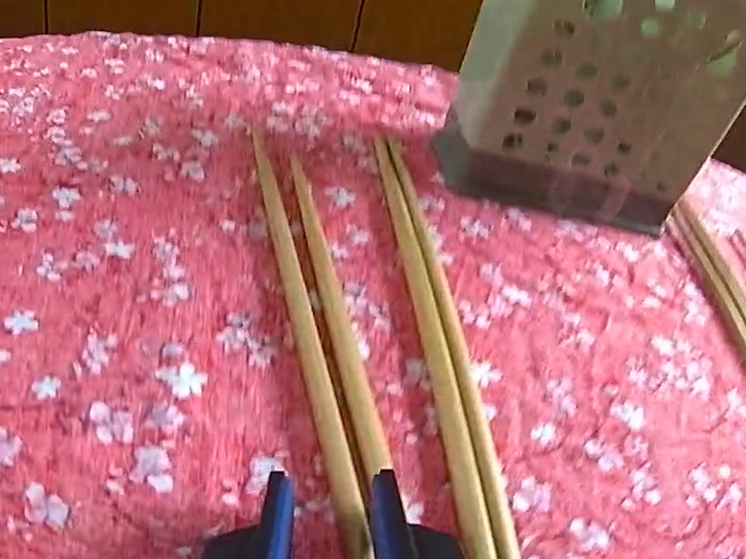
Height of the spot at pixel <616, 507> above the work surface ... 0.0 cm
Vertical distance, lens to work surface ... 12.8 cm
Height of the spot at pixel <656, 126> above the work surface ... 6.0 cm
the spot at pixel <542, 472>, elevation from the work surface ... 0.0 cm
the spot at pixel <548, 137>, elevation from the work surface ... 3.7 cm
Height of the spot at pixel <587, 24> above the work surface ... 9.4 cm
